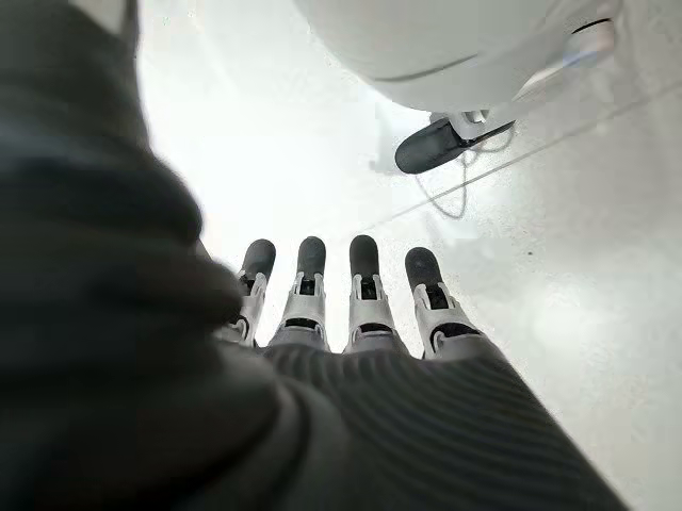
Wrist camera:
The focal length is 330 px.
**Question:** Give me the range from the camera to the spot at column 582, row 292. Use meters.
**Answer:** 0.546 meters.

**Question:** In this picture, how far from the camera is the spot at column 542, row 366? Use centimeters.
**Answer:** 58.8 centimeters.

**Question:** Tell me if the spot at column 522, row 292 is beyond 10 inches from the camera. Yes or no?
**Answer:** Yes.

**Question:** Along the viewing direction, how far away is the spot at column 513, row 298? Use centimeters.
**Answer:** 58.5 centimeters.

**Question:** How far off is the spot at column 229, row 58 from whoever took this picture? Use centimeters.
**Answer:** 61.3 centimeters.

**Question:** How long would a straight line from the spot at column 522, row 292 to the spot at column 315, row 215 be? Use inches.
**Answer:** 14.9 inches.

